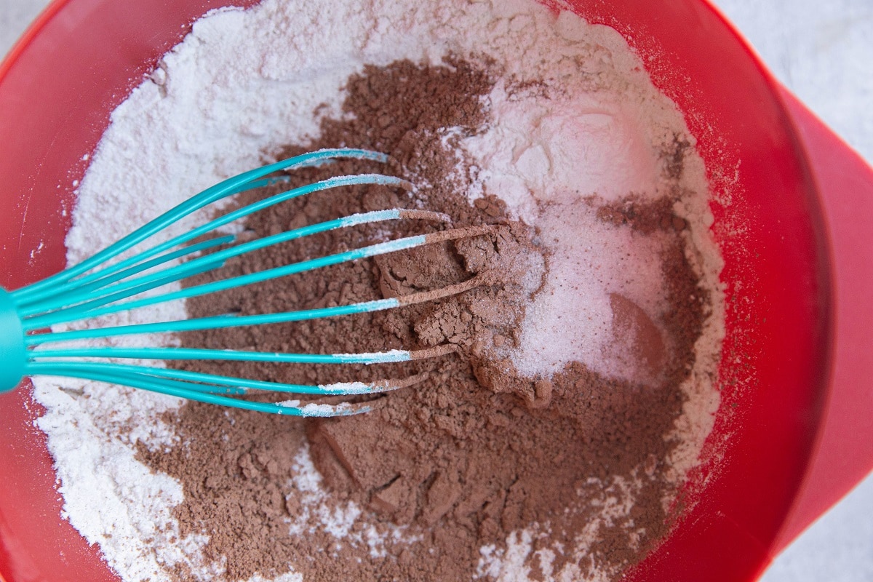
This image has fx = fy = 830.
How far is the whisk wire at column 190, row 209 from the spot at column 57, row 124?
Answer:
1.9 inches
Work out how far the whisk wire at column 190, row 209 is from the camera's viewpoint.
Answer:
9.6 inches
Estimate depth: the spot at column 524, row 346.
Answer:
10.0 inches
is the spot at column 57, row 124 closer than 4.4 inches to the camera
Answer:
no
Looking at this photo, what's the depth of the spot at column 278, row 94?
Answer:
10.3 inches
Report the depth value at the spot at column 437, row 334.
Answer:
9.9 inches
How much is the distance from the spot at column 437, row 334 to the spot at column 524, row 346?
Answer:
1.1 inches
